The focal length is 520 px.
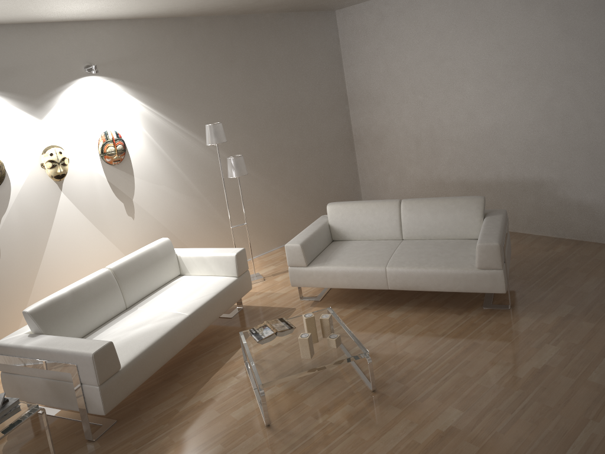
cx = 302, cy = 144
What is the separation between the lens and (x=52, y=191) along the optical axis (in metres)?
4.63

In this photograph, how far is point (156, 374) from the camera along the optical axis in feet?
12.4

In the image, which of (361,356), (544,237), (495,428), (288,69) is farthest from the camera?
(288,69)

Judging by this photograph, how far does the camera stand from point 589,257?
4642 mm

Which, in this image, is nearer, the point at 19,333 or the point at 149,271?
the point at 19,333

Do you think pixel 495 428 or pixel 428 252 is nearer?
pixel 495 428

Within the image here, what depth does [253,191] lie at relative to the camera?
6.03 m

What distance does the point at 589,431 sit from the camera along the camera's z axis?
8.52 ft

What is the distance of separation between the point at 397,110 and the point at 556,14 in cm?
215

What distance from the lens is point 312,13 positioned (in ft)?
21.8

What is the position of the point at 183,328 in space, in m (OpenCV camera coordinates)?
(-0.86, 1.32, 3.72)

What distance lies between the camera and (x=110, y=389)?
309 cm

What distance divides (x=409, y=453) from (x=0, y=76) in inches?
163

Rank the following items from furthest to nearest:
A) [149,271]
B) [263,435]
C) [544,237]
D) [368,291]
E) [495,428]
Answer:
[544,237]
[368,291]
[149,271]
[263,435]
[495,428]

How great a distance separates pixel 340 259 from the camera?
4.42 meters

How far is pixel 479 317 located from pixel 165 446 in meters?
2.35

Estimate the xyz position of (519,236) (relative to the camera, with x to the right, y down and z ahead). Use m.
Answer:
(2.27, 0.97, 5.42)

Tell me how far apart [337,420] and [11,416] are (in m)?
1.79

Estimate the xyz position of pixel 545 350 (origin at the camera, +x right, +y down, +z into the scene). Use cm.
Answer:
(156, 133, 333)

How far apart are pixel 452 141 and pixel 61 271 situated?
4.27 m

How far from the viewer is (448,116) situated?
233 inches

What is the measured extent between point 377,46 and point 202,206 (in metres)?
2.92

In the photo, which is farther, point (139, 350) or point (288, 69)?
point (288, 69)
